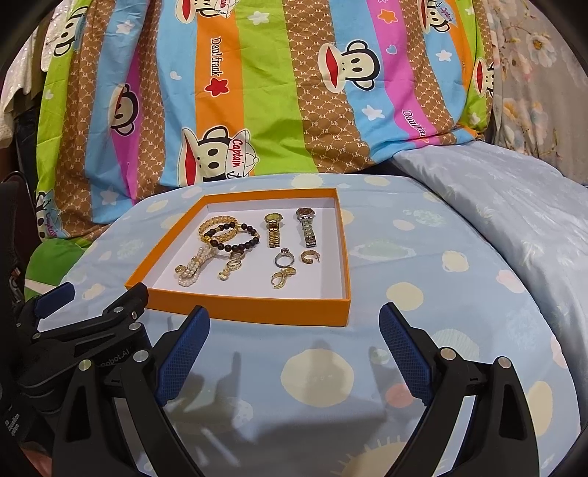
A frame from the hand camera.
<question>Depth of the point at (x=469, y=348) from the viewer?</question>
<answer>0.128m</answer>
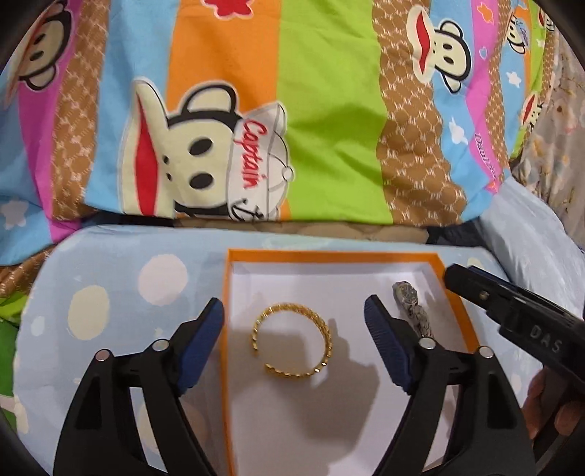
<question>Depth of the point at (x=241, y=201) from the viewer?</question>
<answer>0.242m</answer>
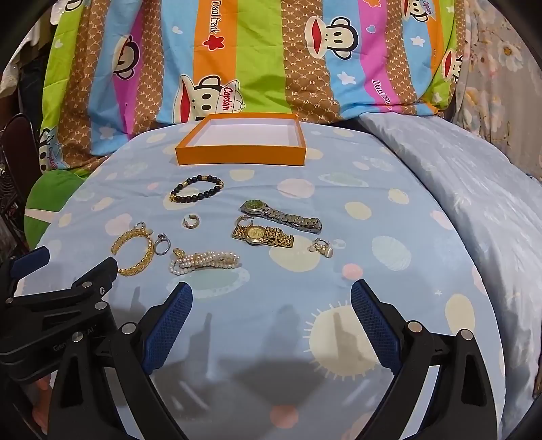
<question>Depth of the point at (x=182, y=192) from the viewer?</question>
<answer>0.266m</answer>
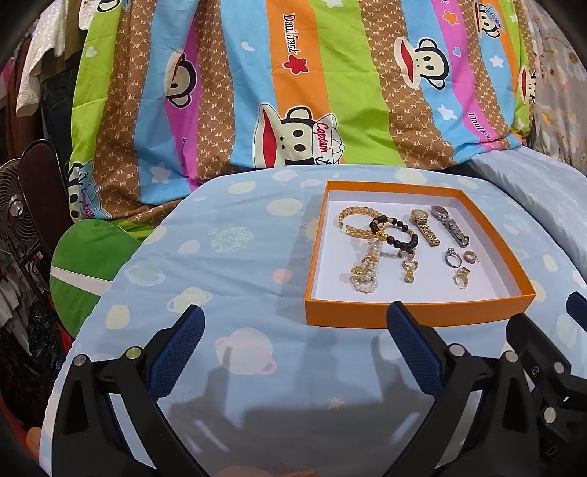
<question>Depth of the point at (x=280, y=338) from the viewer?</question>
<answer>0.158m</answer>
